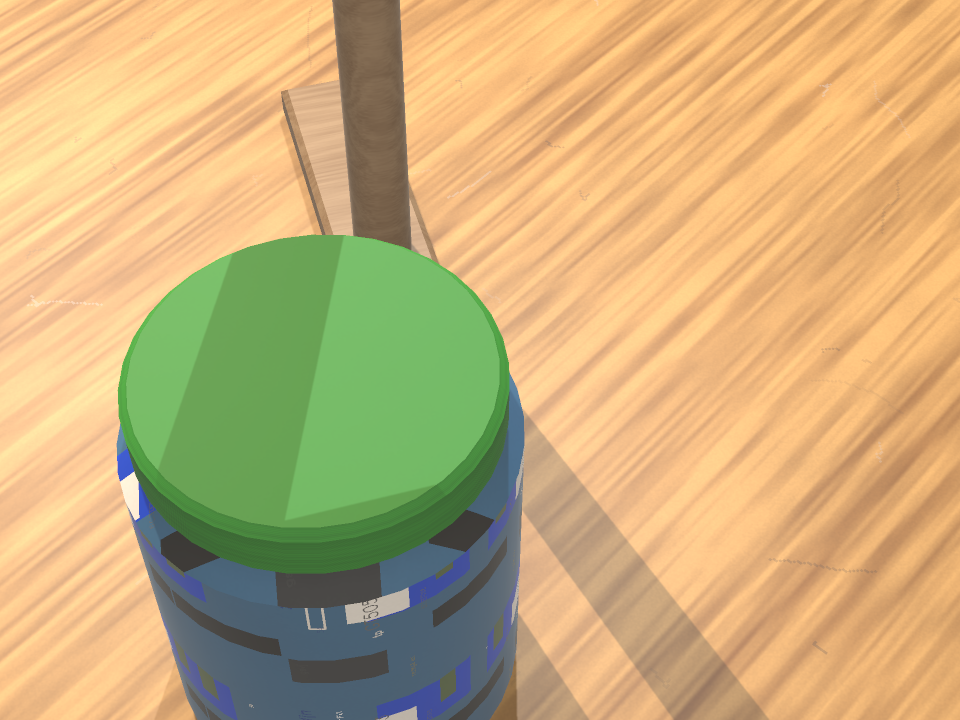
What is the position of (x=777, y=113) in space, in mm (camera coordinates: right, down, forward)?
(100, -83, 528)

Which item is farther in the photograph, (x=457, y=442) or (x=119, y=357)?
(x=119, y=357)

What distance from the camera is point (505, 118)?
527mm

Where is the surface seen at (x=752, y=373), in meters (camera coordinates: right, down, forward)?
(0.079, 0.004, 0.459)

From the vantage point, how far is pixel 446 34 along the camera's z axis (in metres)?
0.55

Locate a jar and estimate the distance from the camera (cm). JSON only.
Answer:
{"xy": [327, 484], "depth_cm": 29.7}

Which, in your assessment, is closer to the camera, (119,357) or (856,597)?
(856,597)

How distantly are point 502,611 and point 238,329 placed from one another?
88 mm

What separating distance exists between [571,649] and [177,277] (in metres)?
0.17

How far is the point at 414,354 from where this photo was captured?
31.7cm

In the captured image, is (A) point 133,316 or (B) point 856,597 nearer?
(B) point 856,597

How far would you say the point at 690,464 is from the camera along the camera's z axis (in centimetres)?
43.9

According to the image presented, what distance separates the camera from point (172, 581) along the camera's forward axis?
1.042ft

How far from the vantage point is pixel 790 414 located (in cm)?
45.0

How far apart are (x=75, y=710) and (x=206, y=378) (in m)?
0.12

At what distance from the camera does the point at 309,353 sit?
1.041ft

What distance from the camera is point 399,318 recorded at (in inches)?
12.72
